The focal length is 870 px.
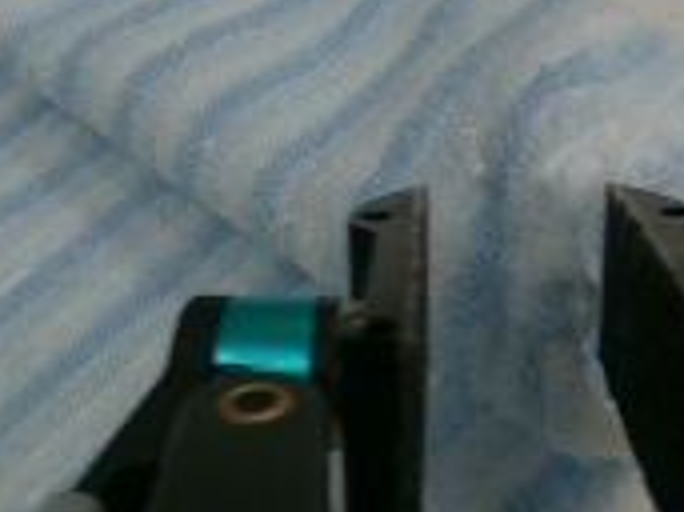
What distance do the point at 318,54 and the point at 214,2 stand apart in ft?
0.103

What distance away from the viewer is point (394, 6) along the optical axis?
173 mm

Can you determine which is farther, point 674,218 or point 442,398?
point 442,398

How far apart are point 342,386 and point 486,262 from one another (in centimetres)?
5.3

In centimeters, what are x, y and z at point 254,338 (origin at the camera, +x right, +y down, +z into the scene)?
(-0.8, 0.7, 8.1)

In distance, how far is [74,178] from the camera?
0.176 m

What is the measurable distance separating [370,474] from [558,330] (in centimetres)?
4.6

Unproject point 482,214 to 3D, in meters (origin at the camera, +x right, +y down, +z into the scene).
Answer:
(0.021, -0.006, 0.127)

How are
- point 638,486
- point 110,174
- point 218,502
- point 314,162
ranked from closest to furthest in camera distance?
point 218,502
point 638,486
point 314,162
point 110,174

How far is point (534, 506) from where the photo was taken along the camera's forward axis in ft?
0.412

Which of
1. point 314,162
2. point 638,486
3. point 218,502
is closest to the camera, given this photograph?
point 218,502

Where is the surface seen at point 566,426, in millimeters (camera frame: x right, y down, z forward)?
(31, 24, 119)

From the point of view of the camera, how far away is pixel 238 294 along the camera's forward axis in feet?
0.496

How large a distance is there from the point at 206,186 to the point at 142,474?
9.7 centimetres

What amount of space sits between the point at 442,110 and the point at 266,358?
3.26 inches

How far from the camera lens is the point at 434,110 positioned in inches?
5.96

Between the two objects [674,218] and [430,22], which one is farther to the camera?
[430,22]

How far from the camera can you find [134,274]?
0.161 meters

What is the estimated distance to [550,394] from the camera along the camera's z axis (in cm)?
11.4

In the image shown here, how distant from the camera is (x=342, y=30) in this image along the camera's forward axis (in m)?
0.175

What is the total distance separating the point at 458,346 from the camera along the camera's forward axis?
12.4 centimetres

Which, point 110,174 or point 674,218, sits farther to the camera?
point 110,174
